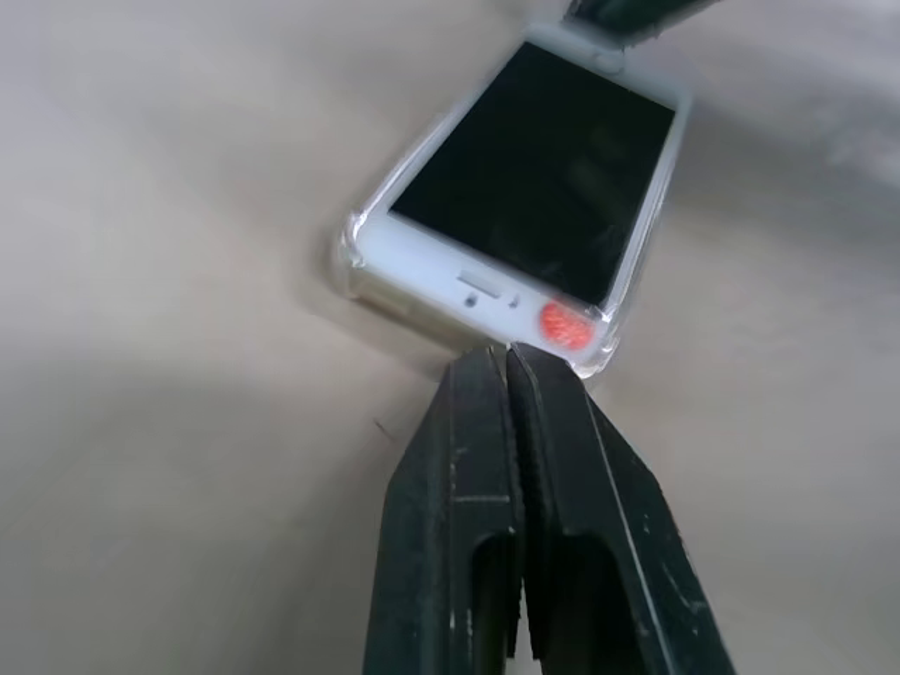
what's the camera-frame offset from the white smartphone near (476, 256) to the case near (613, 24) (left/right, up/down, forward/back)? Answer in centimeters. right: 4.5, up: 7.9, forward: 5.0
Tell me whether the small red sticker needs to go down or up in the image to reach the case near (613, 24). up
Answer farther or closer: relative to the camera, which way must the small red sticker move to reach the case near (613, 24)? farther
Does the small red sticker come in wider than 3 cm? nope
